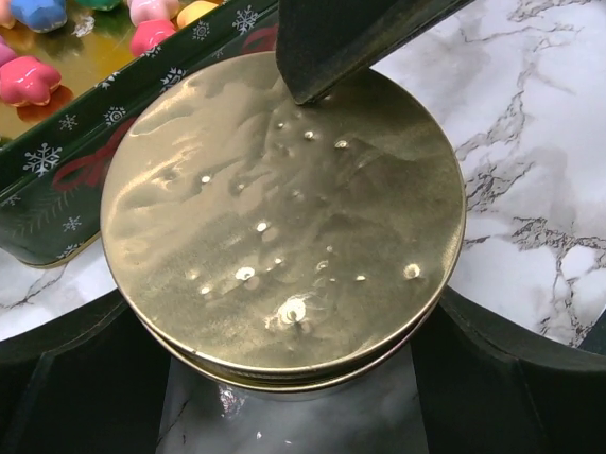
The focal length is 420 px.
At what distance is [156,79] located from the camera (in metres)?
0.14

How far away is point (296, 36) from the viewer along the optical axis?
0.09m

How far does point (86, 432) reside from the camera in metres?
0.08

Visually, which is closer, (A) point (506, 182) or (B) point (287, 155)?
(B) point (287, 155)

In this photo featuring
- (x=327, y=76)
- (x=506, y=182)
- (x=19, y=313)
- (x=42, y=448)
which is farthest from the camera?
(x=506, y=182)

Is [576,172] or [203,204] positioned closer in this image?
[203,204]

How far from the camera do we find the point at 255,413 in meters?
0.13

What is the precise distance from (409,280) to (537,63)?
177 millimetres

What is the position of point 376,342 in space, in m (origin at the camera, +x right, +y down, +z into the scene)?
(0.014, 0.022, 0.079)

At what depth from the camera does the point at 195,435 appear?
131mm

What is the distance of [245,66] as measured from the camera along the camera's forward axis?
107 mm

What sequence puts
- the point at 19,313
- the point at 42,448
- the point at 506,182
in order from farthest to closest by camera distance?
the point at 506,182 > the point at 19,313 > the point at 42,448

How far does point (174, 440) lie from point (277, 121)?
4.04 inches

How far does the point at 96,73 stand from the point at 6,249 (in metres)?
0.10

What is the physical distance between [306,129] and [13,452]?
8.0cm

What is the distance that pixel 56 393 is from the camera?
69 mm

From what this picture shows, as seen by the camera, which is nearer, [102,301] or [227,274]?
[227,274]

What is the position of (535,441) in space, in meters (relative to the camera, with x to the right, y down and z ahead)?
(0.034, 0.032, 0.060)

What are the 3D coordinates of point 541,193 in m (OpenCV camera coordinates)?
(0.099, -0.014, 0.168)

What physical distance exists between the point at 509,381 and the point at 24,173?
132mm

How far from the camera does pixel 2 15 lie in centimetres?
19.8

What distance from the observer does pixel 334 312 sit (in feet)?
0.27

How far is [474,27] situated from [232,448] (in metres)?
0.22
